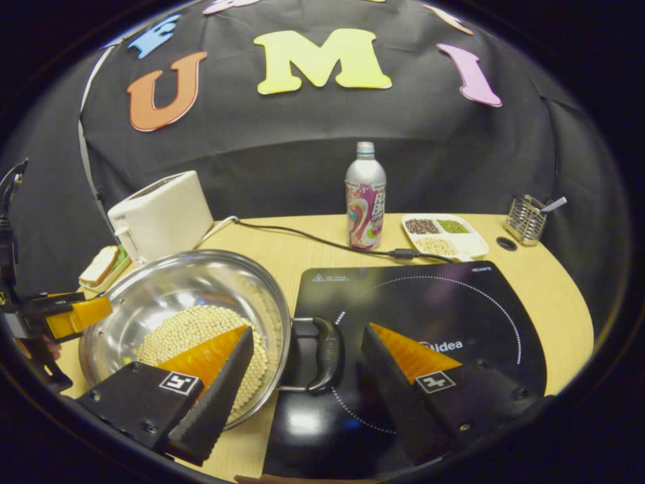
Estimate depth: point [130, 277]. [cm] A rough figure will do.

20 centimeters.

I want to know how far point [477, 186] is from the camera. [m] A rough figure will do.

0.55 meters.

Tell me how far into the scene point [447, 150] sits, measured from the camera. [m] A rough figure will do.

0.50 meters.

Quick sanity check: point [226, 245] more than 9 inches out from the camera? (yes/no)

Yes.

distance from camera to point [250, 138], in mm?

494 millimeters.

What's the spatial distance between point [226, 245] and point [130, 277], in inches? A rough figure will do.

9 inches.

